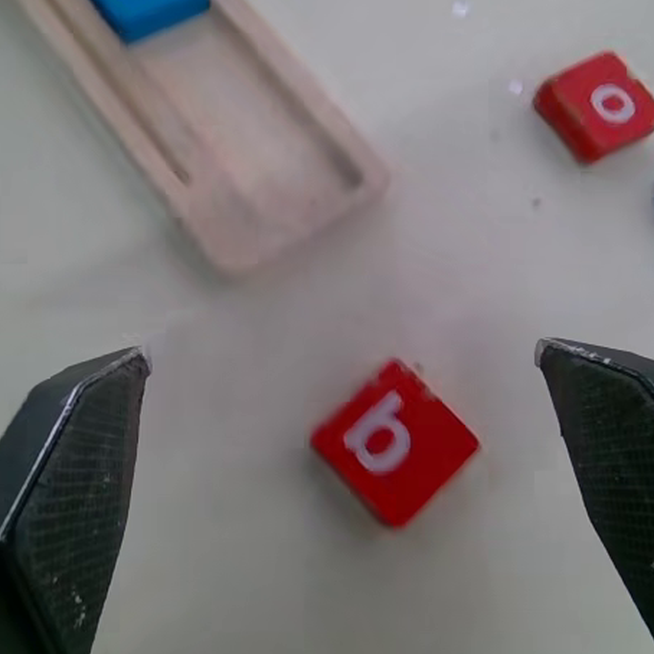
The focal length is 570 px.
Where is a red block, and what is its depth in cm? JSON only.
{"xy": [395, 441], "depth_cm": 14.1}
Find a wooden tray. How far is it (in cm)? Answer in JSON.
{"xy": [248, 151], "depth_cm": 17.8}
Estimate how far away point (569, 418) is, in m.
0.093
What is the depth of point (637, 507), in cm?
7.4
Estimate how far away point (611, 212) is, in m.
0.186
